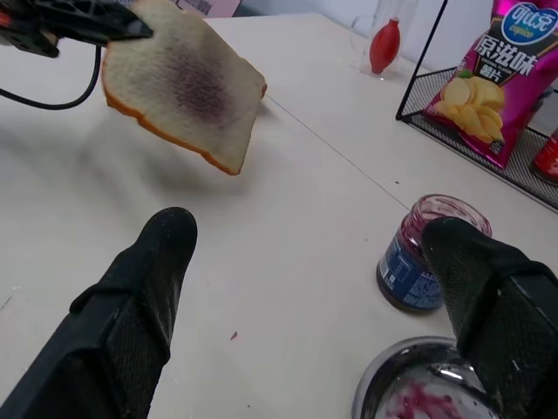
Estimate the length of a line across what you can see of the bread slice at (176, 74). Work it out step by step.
Physical span ≈ 14.6 cm
Opposite edges: (116, 41), (255, 118)
Span in pixels = sqrt((255 - 116)^2 + (118 - 41)^2) = 159 px
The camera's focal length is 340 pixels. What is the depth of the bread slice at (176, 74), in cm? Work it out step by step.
Distance = focal length * physical span / span in pixels = 340 * 14.6 / 159 = 31.2 cm
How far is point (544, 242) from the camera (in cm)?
36.5
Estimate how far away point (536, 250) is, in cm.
35.3
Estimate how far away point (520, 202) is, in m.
0.41
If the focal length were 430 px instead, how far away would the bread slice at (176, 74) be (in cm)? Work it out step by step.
Distance = focal length * physical span / span in pixels = 430 * 14.6 / 159 = 39.5 cm
